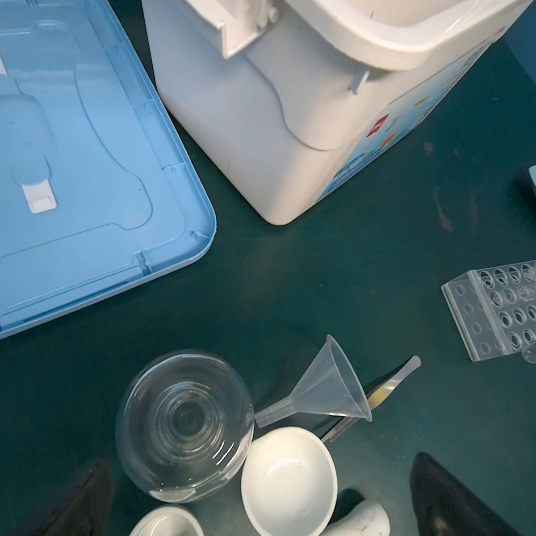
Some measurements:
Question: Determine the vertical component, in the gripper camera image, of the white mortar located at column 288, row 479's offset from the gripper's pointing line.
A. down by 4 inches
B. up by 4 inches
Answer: A. down by 4 inches

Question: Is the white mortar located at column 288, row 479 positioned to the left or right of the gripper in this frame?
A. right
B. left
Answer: A. right

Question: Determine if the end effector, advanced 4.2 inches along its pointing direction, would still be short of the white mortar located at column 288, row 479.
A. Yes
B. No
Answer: B. No

